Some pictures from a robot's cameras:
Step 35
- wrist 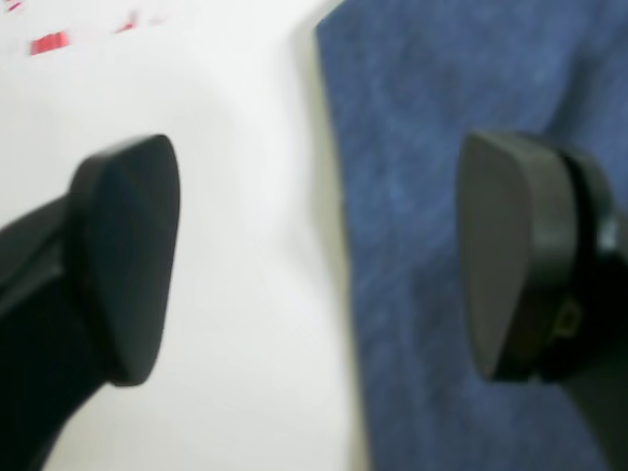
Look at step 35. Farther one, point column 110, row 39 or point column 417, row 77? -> point column 110, row 39
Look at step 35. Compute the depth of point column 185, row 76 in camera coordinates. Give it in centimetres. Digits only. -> 25
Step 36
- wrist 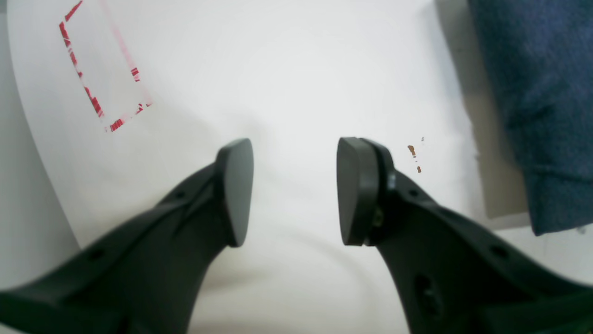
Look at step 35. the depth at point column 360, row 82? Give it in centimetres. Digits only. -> 23
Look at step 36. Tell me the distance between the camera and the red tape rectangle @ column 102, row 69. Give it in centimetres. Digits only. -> 30
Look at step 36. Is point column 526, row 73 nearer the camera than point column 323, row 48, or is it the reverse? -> point column 526, row 73
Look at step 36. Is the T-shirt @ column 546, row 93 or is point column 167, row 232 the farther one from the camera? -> T-shirt @ column 546, row 93
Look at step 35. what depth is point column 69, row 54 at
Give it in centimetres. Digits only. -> 27
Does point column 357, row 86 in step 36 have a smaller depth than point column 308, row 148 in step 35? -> Yep
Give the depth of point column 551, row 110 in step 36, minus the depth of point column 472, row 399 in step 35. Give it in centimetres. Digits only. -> -7
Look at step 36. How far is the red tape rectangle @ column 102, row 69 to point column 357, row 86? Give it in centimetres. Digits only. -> 30
